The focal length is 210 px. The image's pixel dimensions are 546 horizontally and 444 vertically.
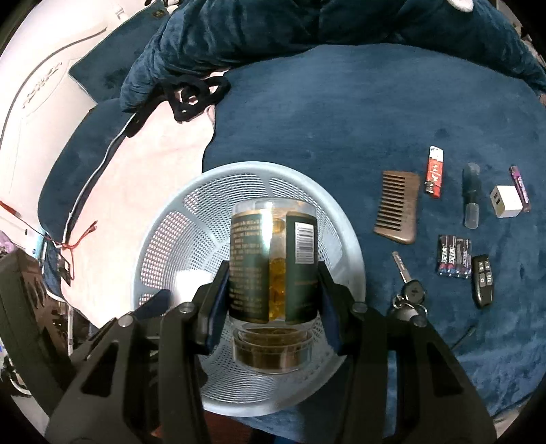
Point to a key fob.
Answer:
(483, 280)

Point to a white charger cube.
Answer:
[508,201]

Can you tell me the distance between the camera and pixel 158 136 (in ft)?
1.50

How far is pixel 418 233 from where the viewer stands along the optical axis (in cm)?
20.0

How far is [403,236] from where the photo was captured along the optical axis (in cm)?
20.0

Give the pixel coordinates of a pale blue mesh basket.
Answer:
(164, 219)

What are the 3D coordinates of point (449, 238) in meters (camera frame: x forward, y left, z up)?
(0.178, -0.203, -0.020)

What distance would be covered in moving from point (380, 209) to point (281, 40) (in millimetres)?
478

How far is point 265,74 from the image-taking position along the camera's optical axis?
42.2 cm

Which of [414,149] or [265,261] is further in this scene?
[414,149]

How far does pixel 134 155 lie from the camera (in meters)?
0.46

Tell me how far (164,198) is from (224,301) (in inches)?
12.53

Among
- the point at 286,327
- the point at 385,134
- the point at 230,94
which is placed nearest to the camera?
the point at 286,327

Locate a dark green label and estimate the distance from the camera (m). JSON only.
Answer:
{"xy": [251, 270], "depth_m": 0.087}

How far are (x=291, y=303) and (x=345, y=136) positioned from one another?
274mm

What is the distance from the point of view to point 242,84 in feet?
1.43

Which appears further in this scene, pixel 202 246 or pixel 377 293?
pixel 202 246

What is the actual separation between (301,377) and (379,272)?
0.434ft

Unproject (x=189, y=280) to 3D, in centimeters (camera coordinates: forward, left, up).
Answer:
(26.5, 11.5, -8.0)

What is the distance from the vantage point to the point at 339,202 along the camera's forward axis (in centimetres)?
24.7

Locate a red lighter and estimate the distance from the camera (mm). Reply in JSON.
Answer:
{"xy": [435, 176], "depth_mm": 206}

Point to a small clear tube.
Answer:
(471, 195)

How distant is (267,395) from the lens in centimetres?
13.9
